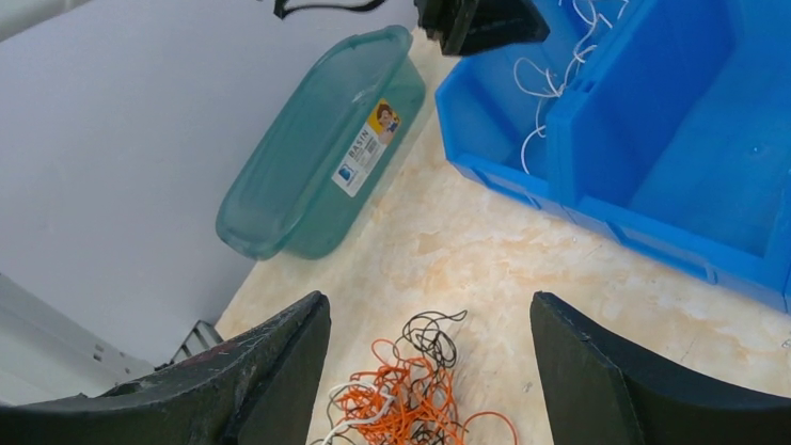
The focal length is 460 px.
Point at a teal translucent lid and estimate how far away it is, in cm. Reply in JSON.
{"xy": [291, 163], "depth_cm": 73.5}
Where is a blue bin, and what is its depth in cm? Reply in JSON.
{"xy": [702, 110], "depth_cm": 37.7}
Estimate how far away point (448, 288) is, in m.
0.45
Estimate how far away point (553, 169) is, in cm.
33.9
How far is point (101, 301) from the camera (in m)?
0.64
